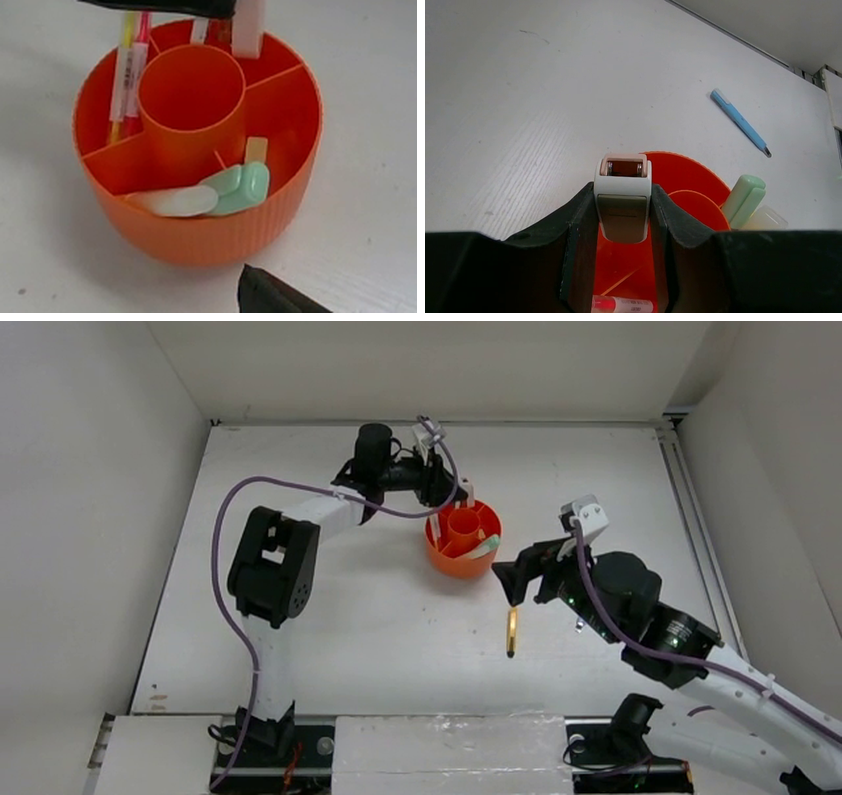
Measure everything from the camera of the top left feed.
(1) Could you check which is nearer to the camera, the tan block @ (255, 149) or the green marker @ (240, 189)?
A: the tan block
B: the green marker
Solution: B
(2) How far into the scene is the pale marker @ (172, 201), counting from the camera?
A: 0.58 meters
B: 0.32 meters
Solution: B
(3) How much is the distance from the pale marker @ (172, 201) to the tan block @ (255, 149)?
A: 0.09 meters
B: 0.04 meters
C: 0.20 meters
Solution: A
